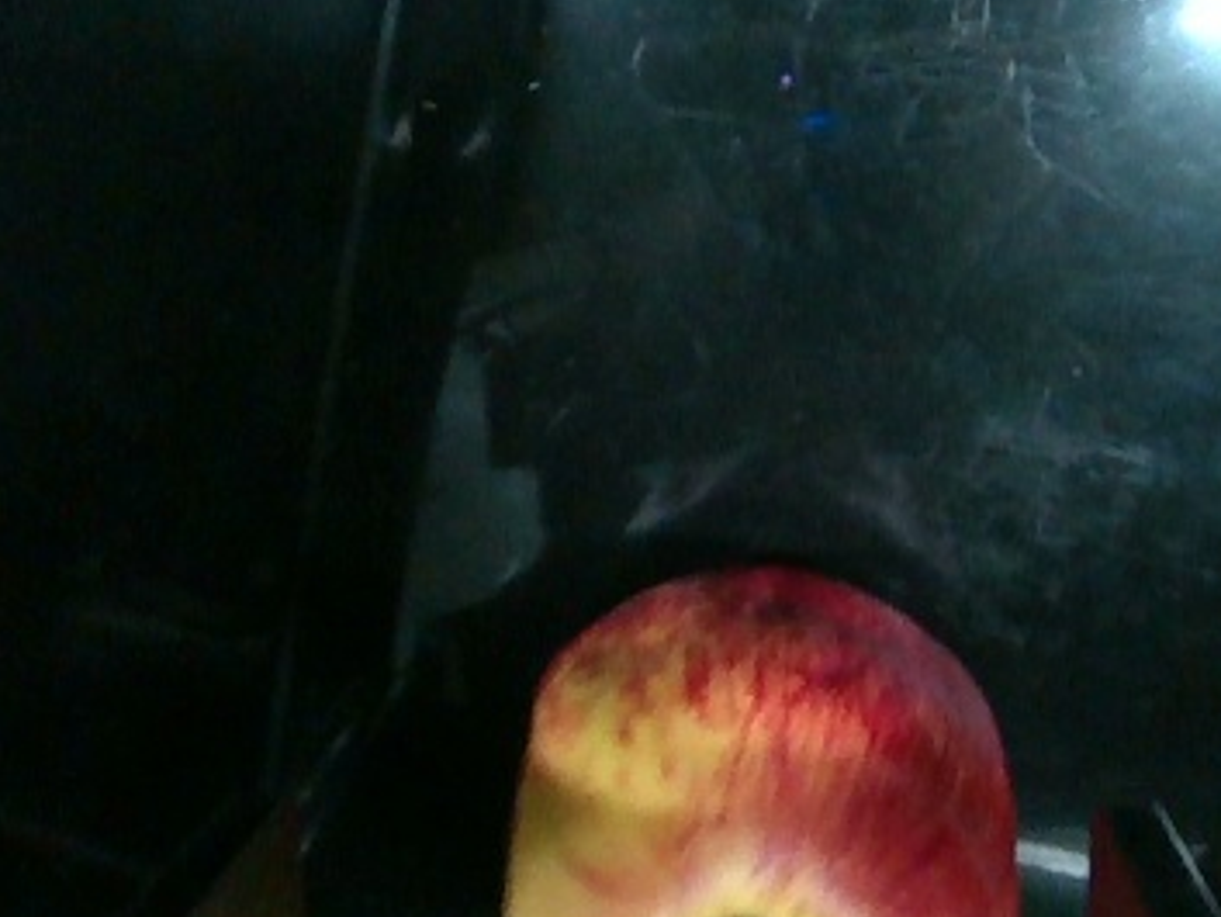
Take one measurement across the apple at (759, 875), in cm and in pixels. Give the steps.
Physical size ≈ 5.9 cm
Edge pixels: (506, 875), (1018, 875)
Size in the image = 1018 - 506 = 512 px
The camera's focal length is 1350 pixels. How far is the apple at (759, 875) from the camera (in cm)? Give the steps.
Distance from the camera = focal length × physical size / size in the image = 1350 × 5.9 / 512 = 15.6 cm
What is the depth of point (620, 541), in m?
0.21
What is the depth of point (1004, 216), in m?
0.19
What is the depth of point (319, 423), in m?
0.20
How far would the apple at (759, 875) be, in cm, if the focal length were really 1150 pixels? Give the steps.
Distance from the camera = focal length × physical size / size in the image = 1150 × 5.9 / 512 = 13.3 cm
